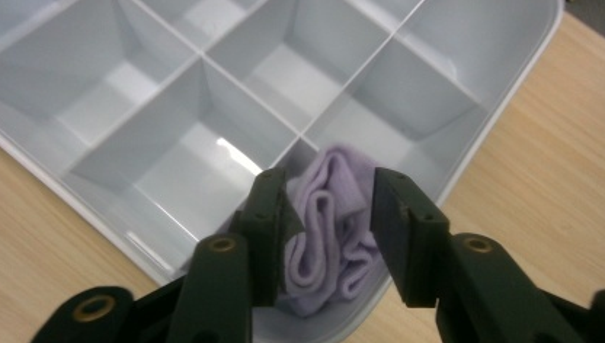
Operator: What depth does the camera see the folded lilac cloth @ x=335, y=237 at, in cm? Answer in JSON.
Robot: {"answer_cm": 13.5}
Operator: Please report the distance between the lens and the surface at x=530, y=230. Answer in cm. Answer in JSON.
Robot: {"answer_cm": 21.6}
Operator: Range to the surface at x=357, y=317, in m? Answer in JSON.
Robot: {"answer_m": 0.105}
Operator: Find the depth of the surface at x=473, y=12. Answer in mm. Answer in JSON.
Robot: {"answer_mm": 204}
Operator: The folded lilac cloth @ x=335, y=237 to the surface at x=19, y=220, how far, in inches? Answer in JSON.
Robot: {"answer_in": 6.8}
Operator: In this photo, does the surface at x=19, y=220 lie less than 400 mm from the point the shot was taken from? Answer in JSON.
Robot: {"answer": true}
